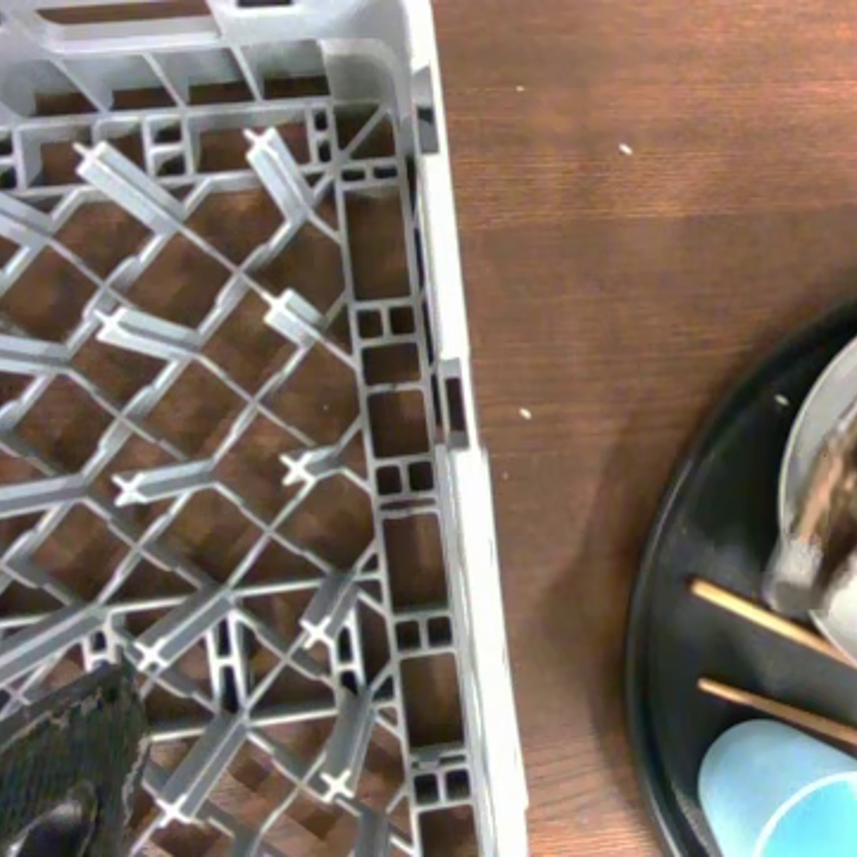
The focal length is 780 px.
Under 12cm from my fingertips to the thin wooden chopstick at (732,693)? no
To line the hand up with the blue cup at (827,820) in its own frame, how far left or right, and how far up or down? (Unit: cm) right 12.2cm and down 20.6cm
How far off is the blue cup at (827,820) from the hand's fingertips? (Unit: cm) 27.7cm
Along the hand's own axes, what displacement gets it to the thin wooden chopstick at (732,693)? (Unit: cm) right 9.5cm, down 19.4cm and forward 19.6cm
